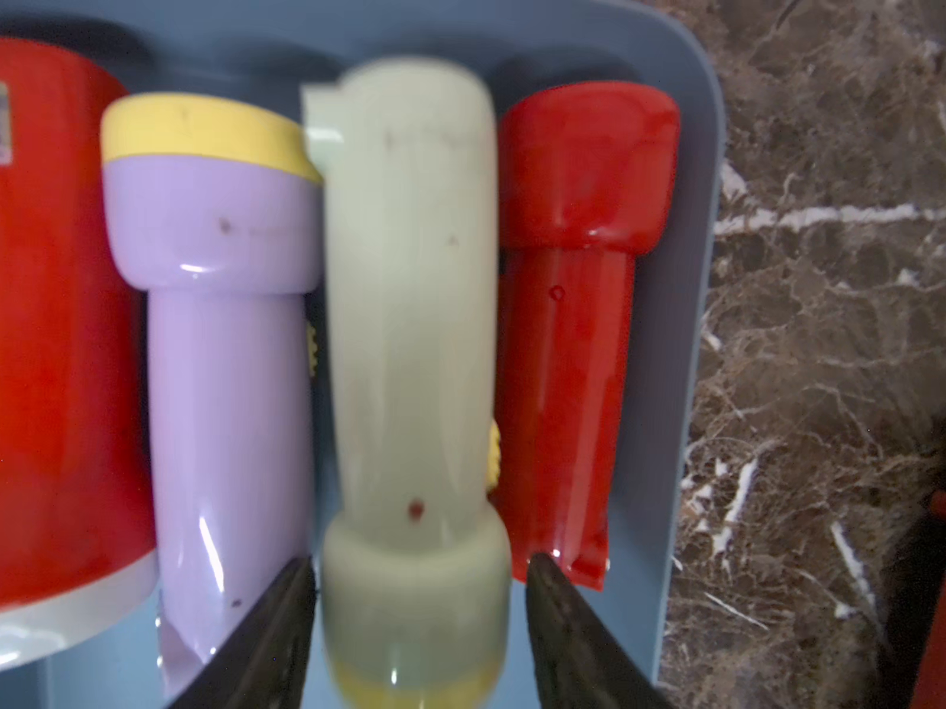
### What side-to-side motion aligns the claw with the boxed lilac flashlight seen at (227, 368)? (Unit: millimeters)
Roughly 41 mm left for the boxed lilac flashlight seen at (227, 368).

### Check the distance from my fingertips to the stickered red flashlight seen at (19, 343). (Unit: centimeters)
Approximately 9.8 cm.

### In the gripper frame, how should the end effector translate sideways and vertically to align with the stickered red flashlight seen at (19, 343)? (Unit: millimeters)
To line the gripper up with the stickered red flashlight seen at (19, 343) in its own frame, it should move 82 mm left and 53 mm up.

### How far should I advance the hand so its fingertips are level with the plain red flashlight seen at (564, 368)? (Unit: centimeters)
2.7 cm ahead.

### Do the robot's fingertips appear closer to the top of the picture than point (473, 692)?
Yes.

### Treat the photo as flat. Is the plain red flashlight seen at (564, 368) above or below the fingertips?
In the photo, the plain red flashlight seen at (564, 368) is above the fingertips.

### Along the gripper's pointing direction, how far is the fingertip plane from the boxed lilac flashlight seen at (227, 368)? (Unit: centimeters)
1.2 cm or so.

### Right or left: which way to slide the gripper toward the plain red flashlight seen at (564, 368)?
Going by the photo, right.

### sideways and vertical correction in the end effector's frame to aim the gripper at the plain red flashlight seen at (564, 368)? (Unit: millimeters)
In gripper coordinates, pointing the fingers straight at the plain red flashlight seen at (564, 368) calls for a shift of 37 mm right and 39 mm up.

